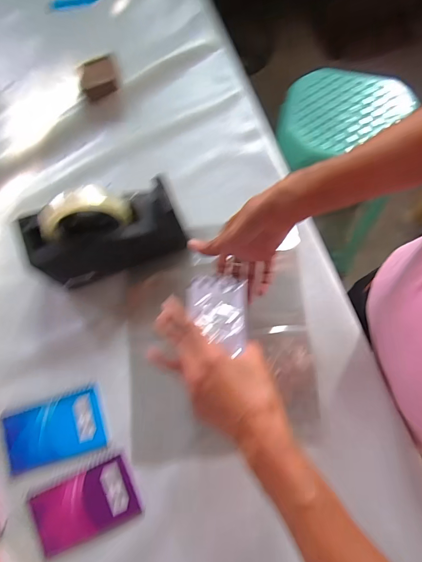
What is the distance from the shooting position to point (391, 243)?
54.35 inches

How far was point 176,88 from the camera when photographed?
0.60m

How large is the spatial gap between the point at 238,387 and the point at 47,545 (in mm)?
347

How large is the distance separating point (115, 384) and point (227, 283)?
222 mm

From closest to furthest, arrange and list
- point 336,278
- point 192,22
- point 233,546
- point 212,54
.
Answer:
point 233,546, point 336,278, point 212,54, point 192,22

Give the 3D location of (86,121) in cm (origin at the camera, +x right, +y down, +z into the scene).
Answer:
(-19.5, -25.0, 58.3)

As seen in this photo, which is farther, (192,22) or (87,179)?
(192,22)

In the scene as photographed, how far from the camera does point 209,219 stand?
0.52m

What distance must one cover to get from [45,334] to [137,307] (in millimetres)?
138

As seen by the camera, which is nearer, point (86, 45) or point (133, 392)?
point (133, 392)

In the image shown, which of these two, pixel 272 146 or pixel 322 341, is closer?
pixel 322 341

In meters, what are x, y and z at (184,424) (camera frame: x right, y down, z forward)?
(-0.033, 0.197, 0.432)

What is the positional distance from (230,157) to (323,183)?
24.9 centimetres

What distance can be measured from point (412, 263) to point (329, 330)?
0.455 ft

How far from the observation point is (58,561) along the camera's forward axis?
1.270ft

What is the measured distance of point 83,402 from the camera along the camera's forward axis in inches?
17.55

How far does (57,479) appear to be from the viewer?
416 mm

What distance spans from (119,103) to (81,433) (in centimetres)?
50.5

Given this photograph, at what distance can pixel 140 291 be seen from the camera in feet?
1.59

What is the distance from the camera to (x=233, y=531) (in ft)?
1.26

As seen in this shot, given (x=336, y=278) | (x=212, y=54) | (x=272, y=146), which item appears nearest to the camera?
(x=336, y=278)

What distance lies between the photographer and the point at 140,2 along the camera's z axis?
0.69 metres

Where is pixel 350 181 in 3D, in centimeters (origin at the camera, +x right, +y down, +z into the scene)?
(14.9, -10.1, 35.0)
